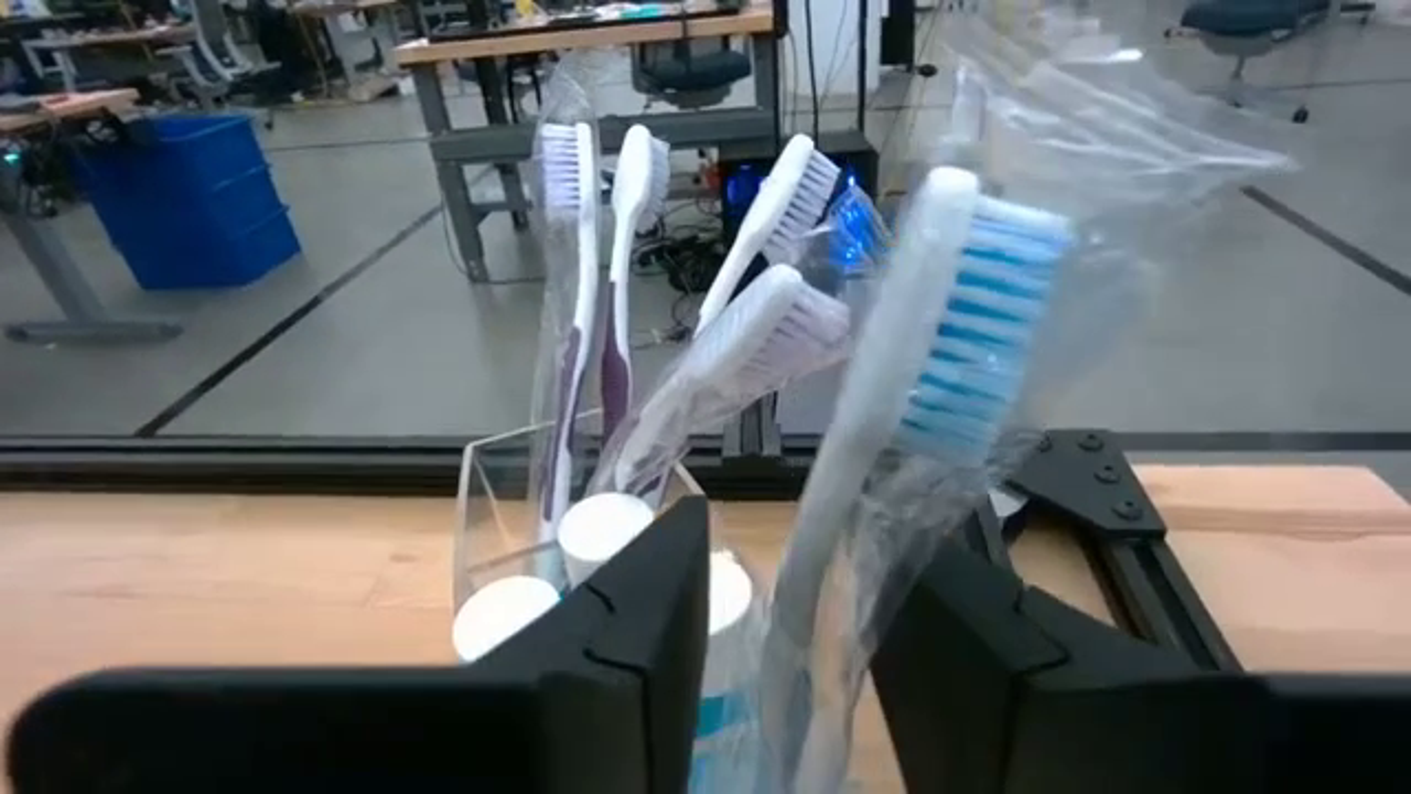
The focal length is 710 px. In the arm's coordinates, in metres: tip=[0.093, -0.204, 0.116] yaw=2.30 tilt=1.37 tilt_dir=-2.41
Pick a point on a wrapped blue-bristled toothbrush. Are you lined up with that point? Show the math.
Wrapped blue-bristled toothbrush: at (949, 331)
Where the gripper would land if lowered vertically: below the image
Offset right in the image: about 0.015 m
Offset up in the image: about -0.018 m, ignoring height (the point only appears above the landing spot because of the viewpoint)
Image right, in the arm's axes = (cos(yaw), sin(yaw)) = (cos(2.30), sin(2.30)) = (-0.666, 0.746)
Image up, in the arm's axes = (-sin(yaw), cos(yaw)) = (-0.746, -0.666)
Move = offset right * image right + offset up * image up = 0.015 * (-0.666, 0.746) + (-0.018) * (-0.746, -0.666) = (0.003, 0.023) m
Goal = tip + move = (0.093, -0.204) + (0.003, 0.023) = (0.096, -0.181) m
Length of the move = sqrt(0.003^2 + 0.023^2) = 0.023 m
Lined up (within 0.02 m)? 0.023 >= 0.02, so no
